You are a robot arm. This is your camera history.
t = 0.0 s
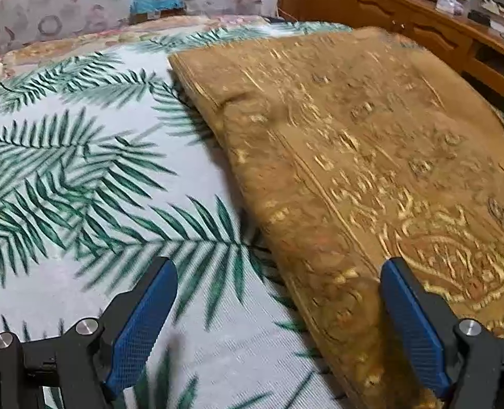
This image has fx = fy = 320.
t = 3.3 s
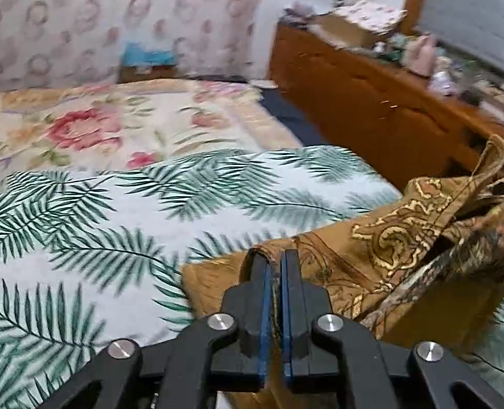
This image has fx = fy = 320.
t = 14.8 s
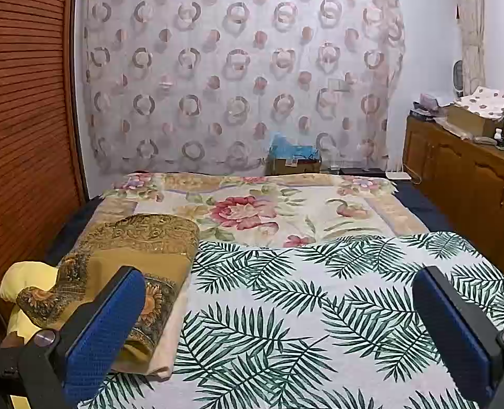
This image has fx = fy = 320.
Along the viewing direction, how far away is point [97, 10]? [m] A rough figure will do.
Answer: 1.73
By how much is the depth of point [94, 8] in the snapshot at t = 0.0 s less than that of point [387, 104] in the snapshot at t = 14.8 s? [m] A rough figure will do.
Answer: 0.56
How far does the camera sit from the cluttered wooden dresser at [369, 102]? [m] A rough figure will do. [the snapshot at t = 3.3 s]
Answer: 1.45
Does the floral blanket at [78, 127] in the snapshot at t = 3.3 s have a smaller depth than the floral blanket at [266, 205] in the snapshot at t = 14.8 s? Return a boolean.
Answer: True
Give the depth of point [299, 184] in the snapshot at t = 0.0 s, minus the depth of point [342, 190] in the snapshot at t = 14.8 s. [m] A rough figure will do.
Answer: -1.27
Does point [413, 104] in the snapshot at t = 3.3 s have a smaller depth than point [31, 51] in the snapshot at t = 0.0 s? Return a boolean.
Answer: False
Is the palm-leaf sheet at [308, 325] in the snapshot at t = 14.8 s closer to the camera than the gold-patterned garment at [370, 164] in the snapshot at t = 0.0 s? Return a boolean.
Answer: False
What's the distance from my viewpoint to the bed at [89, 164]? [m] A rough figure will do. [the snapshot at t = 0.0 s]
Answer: 0.21
